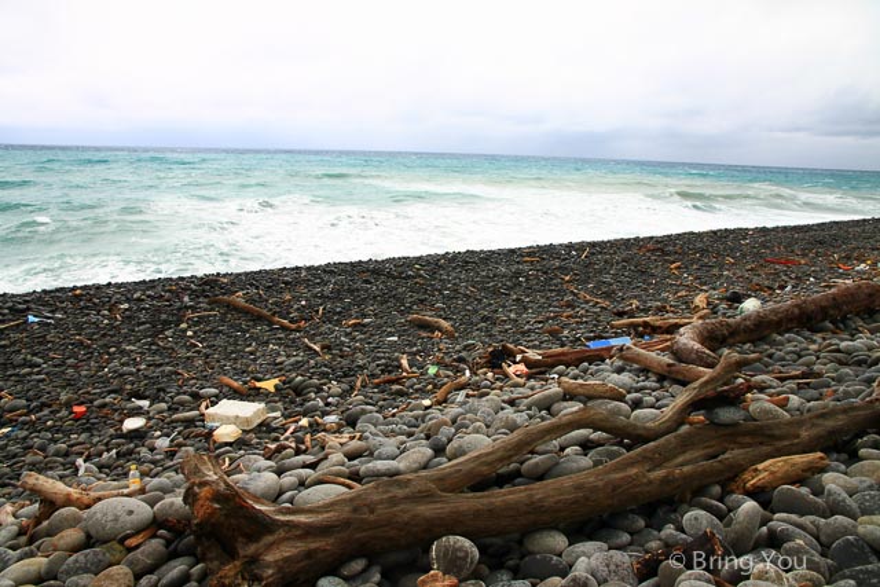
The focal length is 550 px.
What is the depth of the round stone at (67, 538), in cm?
202.7
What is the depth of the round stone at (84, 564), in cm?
190.2
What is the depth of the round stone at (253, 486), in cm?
228.5
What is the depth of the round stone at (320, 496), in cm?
216.6
